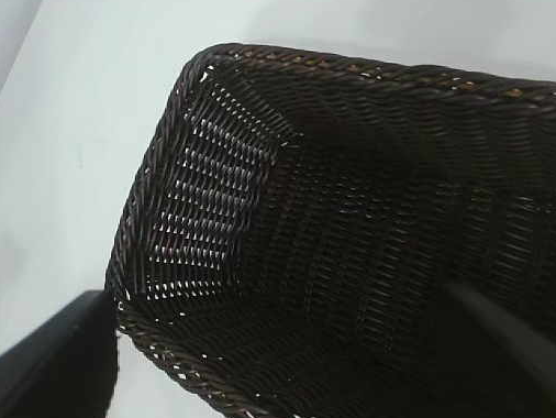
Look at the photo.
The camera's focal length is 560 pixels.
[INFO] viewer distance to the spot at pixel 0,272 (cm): 55.6
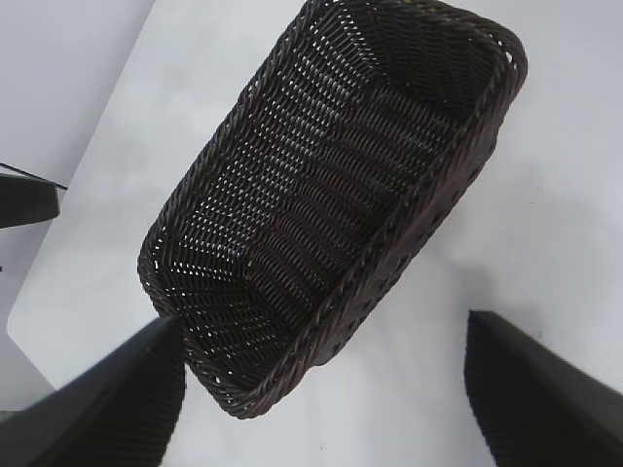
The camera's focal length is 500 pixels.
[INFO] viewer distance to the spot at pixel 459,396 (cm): 32.6
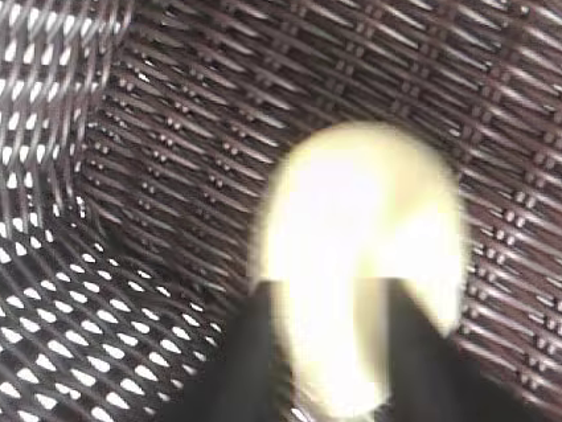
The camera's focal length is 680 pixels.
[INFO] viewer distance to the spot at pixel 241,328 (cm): 9.9
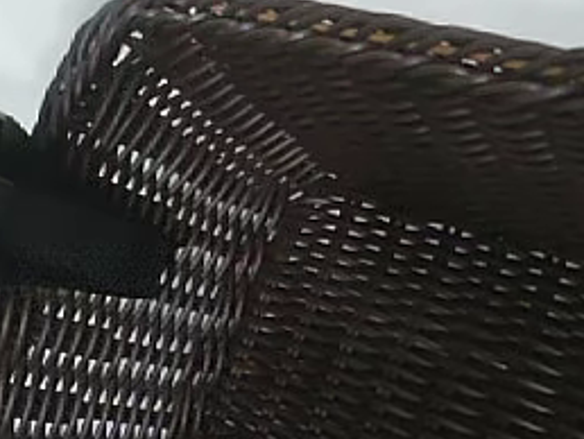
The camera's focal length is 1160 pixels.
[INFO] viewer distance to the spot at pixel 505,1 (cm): 40.1
